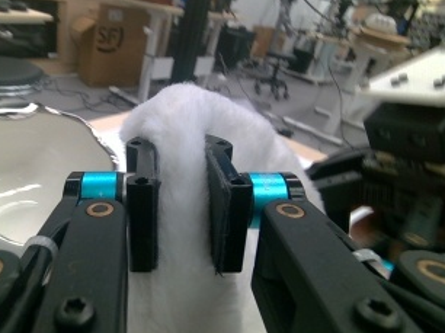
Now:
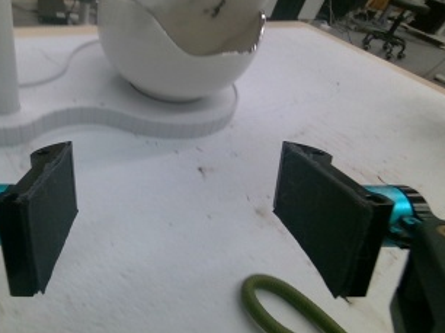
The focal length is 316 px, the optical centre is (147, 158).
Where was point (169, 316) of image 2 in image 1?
out of view
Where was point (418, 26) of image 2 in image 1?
[292, 68]
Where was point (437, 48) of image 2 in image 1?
[310, 86]
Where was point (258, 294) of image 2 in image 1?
out of view
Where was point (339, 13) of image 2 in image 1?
[230, 64]
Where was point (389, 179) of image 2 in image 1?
hidden
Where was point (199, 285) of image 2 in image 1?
out of view
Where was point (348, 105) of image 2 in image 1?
hidden
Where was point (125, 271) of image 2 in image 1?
out of view
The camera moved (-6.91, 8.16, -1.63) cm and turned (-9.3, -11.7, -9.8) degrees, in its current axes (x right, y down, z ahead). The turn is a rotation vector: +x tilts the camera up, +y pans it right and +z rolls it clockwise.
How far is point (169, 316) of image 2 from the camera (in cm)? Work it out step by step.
Same point in image 1: out of view, so can't triangulate
Depth ~ 14.9 cm
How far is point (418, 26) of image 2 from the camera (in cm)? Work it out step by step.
Same point in image 1: (292, 68)
Lens distortion: small
With the camera's turn undone = (292, 68) rotated by (9.3, 11.7, 9.8) degrees = (414, 31)
Shift in y = 31 - 26 = 5 px, too small to triangulate
Depth ~ 373.0 cm
